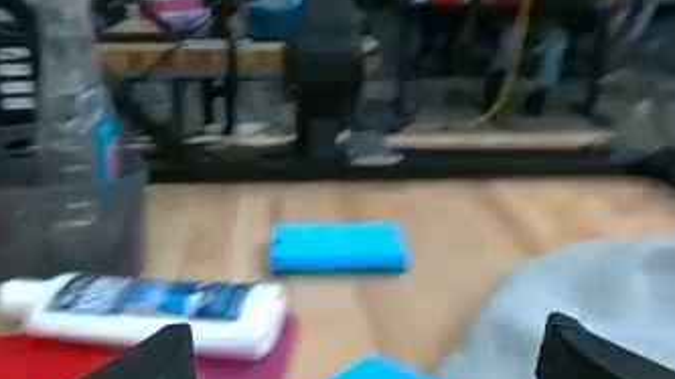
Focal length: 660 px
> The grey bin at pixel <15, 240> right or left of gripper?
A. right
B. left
B
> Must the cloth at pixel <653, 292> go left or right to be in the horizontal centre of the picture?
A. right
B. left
B
